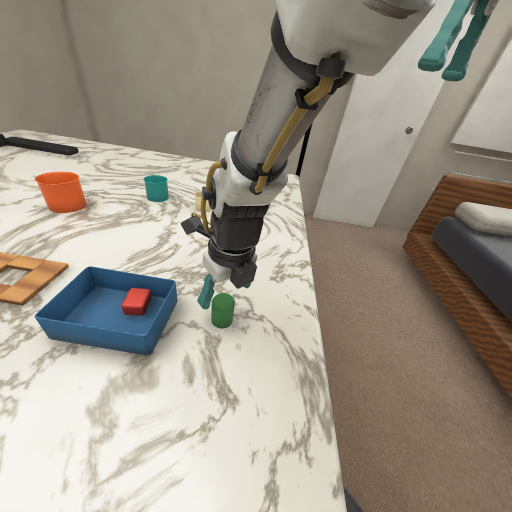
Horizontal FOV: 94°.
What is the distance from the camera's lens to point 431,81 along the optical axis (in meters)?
1.900

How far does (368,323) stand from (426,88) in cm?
196.6

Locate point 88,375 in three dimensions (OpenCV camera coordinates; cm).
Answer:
(-26.0, 18.5, 36.5)

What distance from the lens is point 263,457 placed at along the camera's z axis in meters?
0.314

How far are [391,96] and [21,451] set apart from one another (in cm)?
272.0

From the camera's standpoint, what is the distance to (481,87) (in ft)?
6.316

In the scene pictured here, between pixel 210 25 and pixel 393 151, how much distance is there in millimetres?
1902

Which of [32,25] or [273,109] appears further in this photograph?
[32,25]

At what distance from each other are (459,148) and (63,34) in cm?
362.5

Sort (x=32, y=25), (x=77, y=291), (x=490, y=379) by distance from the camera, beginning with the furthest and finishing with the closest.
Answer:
(x=32, y=25), (x=490, y=379), (x=77, y=291)

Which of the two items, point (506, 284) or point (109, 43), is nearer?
point (506, 284)

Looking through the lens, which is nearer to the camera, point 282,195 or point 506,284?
point 282,195

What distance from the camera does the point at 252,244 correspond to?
12.34 inches

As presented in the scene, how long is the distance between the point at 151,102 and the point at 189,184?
6.011 feet

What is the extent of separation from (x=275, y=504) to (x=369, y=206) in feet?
8.887

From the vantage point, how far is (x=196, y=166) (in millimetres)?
1219

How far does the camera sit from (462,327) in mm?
1492

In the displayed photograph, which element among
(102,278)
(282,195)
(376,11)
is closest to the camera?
(376,11)

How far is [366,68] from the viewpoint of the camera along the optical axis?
4.68 inches

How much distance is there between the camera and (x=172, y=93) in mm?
2189

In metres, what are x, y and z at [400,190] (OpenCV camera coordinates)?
(1.532, -0.695, 2.499)

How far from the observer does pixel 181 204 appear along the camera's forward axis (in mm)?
860

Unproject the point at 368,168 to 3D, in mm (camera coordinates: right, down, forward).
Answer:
(1113, -866, 2332)
